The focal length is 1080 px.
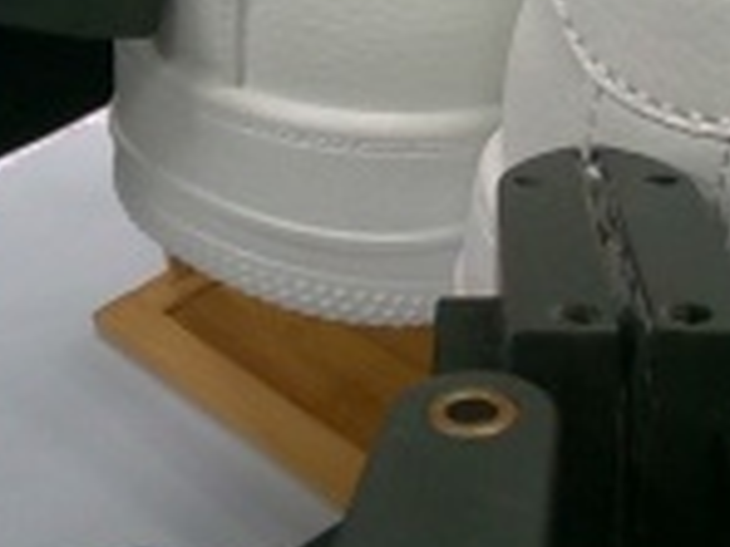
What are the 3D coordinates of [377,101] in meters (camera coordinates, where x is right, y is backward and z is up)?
(0.002, -0.176, 0.029)

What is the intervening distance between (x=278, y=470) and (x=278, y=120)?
246 millimetres

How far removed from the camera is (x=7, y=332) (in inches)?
18.61

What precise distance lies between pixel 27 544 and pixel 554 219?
338 mm

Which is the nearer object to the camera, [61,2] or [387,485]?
[387,485]

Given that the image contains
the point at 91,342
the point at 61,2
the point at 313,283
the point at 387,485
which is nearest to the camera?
the point at 387,485

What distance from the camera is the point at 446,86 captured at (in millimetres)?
174

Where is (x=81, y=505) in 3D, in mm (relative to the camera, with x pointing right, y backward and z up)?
(-98, -401, -81)

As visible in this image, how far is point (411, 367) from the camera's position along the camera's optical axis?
1.420 ft

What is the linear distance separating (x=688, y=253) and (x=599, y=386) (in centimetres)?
1.6

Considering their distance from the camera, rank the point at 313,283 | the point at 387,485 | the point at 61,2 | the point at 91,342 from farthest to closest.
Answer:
the point at 91,342
the point at 313,283
the point at 61,2
the point at 387,485

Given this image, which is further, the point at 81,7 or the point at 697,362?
the point at 81,7

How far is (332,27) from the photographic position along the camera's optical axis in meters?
0.17

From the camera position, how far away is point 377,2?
0.552 ft

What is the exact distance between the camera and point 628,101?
0.11m

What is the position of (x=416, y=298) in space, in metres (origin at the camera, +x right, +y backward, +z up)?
(0.010, -0.192, -0.004)

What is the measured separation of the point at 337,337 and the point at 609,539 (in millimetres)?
370

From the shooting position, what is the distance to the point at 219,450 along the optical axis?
16.35 inches

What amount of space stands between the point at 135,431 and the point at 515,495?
1.241ft

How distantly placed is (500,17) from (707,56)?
0.237 ft

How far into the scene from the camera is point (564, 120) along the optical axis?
0.409 feet

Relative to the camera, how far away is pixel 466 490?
0.06m
